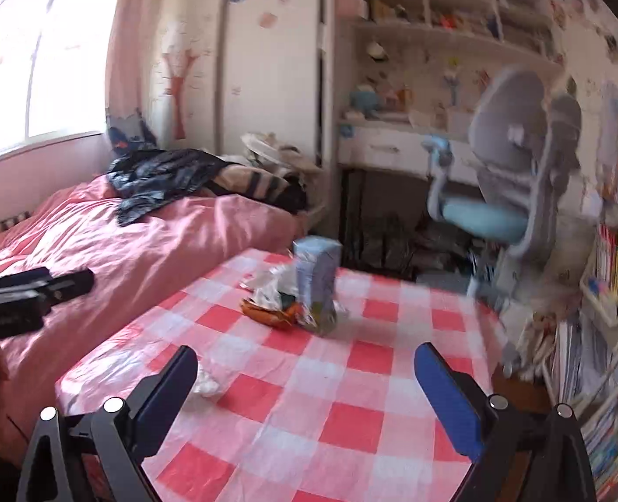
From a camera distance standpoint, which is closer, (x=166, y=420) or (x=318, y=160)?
(x=166, y=420)

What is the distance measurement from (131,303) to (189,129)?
1349 millimetres

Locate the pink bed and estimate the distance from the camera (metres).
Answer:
[130, 251], 0.463 metres

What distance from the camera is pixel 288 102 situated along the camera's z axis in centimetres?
114.0

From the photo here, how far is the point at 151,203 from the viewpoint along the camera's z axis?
67.7cm

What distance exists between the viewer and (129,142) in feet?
3.76

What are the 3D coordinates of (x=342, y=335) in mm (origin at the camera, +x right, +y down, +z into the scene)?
(46, 116, 357)

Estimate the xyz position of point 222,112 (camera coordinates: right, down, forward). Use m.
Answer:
(-0.461, -0.763, 1.282)

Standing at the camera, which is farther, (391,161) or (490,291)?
(391,161)

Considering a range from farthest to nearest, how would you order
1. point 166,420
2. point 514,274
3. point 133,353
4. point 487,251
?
1. point 514,274
2. point 487,251
3. point 133,353
4. point 166,420

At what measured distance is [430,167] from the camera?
103.6 centimetres

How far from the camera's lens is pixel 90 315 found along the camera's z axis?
0.31m

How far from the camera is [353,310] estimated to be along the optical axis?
0.41 metres

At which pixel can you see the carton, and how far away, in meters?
[316,286], 0.333 meters

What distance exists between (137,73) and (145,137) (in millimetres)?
444

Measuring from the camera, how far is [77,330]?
0.909 ft

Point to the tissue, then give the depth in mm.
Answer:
(206, 384), 250 mm

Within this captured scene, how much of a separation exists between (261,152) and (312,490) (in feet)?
3.71

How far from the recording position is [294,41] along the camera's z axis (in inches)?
39.75

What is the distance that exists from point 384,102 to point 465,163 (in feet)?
1.88
